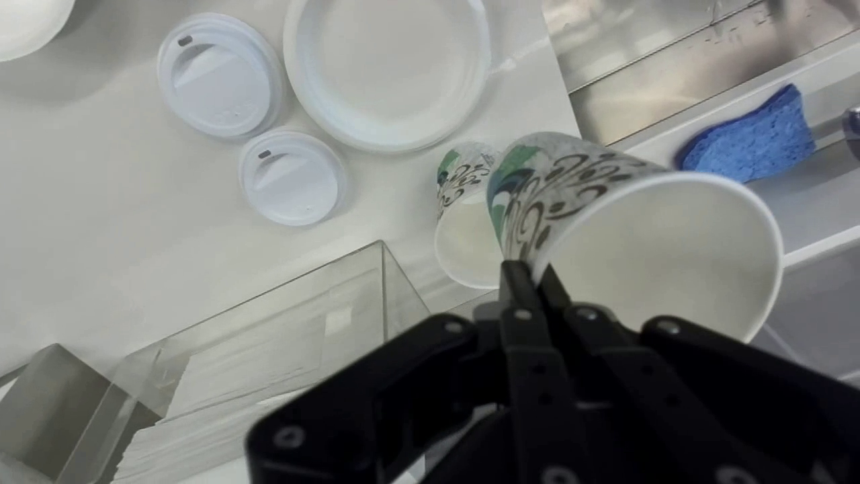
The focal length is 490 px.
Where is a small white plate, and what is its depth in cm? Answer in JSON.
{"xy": [386, 58], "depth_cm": 38.0}
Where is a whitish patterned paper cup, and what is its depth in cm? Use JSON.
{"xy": [467, 246], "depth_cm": 37.7}
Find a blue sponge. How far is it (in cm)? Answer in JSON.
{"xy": [744, 150], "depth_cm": 44.0}
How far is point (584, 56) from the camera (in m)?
0.566
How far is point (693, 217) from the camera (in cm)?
18.1
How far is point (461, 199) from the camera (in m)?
0.334
